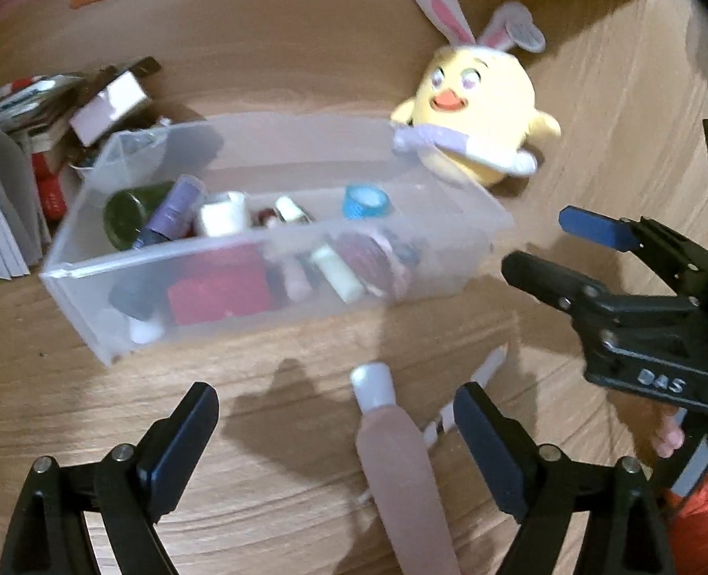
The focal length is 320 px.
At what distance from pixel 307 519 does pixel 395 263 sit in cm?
14.1

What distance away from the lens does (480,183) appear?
0.334 meters

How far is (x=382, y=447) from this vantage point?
13.1 cm

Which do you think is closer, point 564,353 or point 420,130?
point 564,353

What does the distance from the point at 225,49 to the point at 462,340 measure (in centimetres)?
35.8

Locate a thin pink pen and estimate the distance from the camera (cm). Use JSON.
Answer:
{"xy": [489, 368], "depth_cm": 19.5}

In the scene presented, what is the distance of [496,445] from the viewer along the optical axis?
74mm

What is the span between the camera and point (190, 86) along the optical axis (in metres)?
0.264

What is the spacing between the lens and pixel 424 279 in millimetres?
206

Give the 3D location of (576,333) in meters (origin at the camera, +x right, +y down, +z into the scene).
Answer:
(0.198, 0.039, 0.233)

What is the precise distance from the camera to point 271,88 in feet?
1.012

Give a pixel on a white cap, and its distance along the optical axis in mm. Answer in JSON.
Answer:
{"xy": [373, 386], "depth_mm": 149}

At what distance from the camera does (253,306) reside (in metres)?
0.164

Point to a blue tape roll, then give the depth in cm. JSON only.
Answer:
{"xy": [366, 200], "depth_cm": 27.0}

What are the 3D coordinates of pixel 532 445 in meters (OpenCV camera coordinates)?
(0.048, 0.041, 0.069)

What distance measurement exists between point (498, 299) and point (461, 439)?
0.126m

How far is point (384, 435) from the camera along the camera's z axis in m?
0.134

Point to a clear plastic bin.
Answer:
(76, 275)

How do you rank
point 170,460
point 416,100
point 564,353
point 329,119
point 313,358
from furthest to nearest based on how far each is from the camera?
point 416,100
point 329,119
point 564,353
point 313,358
point 170,460

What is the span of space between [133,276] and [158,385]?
0.068m

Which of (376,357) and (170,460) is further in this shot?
(376,357)
